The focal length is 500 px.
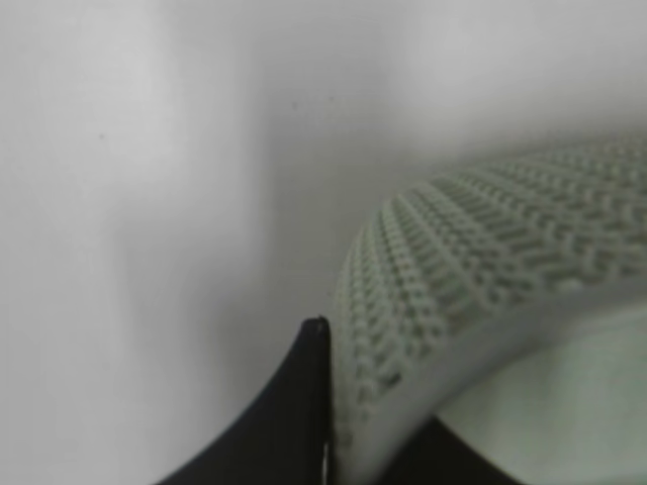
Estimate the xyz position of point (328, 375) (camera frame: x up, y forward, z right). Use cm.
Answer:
(-2.9, 9.6, 0.1)

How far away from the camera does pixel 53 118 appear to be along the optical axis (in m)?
0.161

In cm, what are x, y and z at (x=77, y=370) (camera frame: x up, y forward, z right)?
(-5.6, 19.3, -9.5)

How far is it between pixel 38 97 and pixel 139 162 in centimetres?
3.5

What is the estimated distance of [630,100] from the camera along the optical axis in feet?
0.611

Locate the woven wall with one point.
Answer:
[475, 263]

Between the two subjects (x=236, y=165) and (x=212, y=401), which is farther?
(x=212, y=401)

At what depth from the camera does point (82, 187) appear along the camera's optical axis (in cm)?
17.0

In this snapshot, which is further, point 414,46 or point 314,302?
point 314,302

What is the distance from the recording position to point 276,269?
7.53 inches

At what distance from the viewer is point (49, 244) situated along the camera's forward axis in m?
0.175

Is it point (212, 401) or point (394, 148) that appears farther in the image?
point (212, 401)

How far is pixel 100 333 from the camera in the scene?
19.0 centimetres

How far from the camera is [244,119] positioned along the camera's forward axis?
17.0cm

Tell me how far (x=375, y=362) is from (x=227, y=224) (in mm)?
103

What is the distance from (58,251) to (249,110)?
8.3 centimetres

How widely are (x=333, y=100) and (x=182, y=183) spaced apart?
0.060m

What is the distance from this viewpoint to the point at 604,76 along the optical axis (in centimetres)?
18.2
